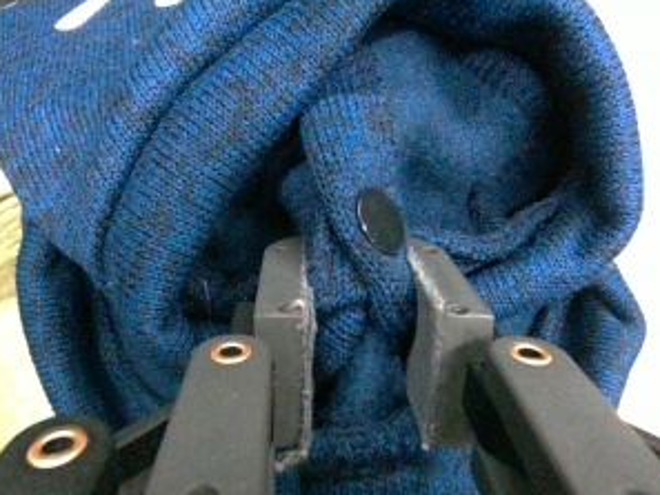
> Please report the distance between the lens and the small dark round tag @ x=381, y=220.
8.9 cm
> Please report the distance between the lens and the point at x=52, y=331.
10.6 cm
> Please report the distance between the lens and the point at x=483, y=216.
11.2 cm
